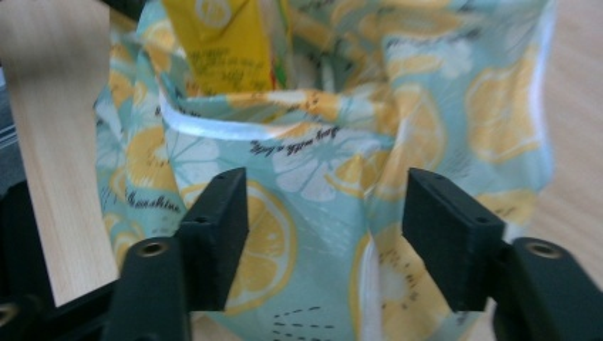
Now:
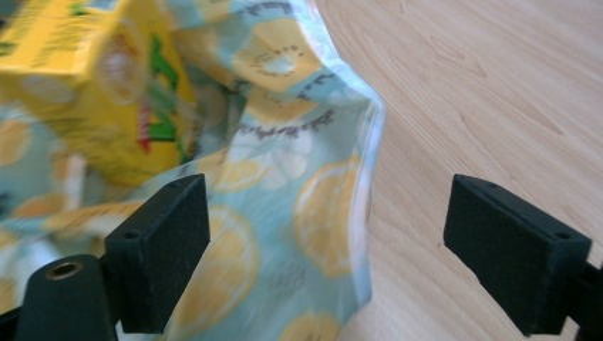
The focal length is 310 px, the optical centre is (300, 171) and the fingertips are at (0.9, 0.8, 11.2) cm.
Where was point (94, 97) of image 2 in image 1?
[249, 18]
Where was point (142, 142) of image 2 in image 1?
[272, 78]
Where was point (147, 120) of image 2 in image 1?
[273, 58]
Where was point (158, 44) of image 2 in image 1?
out of view
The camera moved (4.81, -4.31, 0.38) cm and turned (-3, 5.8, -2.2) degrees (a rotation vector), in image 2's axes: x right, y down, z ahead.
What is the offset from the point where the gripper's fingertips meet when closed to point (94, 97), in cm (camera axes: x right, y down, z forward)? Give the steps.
In image 1: (249, 18)
Lens distortion: small
Corrected for the turn = (249, 18) rotated by (3, -5.8, 2.2) degrees = (221, -9)
Shift in x = 221 - 94 = 127 px
Pixels from centre = 221 - 300 = -79 px
Depth = (focal length × move right - pixels from centre × move ahead) / shift = (310 × 4.81 - (-79) × 0.38) / 127 = (1491.1 - (-30.02)) / 127 = 1521.12 / 127 = 12.0 cm
Right of the camera = (x - centre x) × depth / focal length = (94 - 300) × 12.0 / 310 = -8.0 cm
Down from the camera = (y - centre y) × depth / focal length = (97 - 171) × 12.0 / 310 = -2.9 cm
From the fingertips = (right, down, depth) - fingertips = (-8.0, -2.9, 12.0) - (0.9, 0.8, 11.2) = (-8.9, -3.7, 0.8) cm
Would the fingertips close on that exact spot? no
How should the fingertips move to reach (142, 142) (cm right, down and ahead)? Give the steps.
In image 1: (272, 78)
Lens distortion: small
Corrected for the turn = (272, 78) rotated by (3, -5.8, 2.2) degrees = (243, 57)
Shift in x = 243 - 142 = 101 px
Pixels from centre = 243 - 300 = -57 px
Depth = (focal length × move right - pixels from centre × move ahead) / shift = (310 × 4.81 - (-57) × 0.38) / 101 = (1491.1 - (-21.66)) / 101 = 1512.76 / 101 = 15.0 cm
Right of the camera = (x - centre x) × depth / focal length = (142 - 300) × 15.0 / 310 = -7.6 cm
Down from the camera = (y - centre y) × depth / focal length = (142 - 171) × 15.0 / 310 = -1.4 cm
From the fingertips = (right, down, depth) - fingertips = (-7.6, -1.4, 15.0) - (0.9, 0.8, 11.2) = (-8.5, -2.2, 3.8) cm
Would the fingertips close on that exact spot? no
